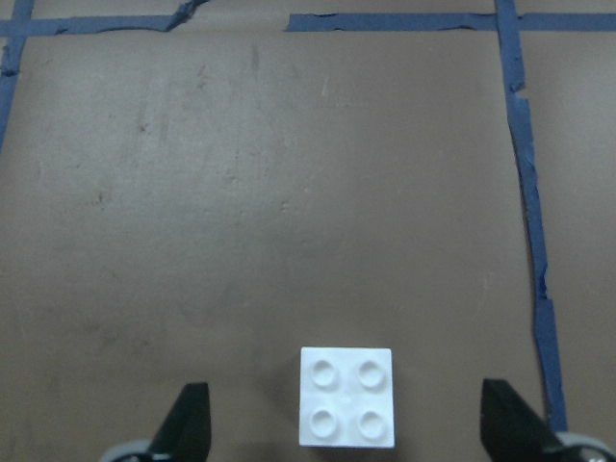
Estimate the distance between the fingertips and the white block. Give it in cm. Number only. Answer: 1.0
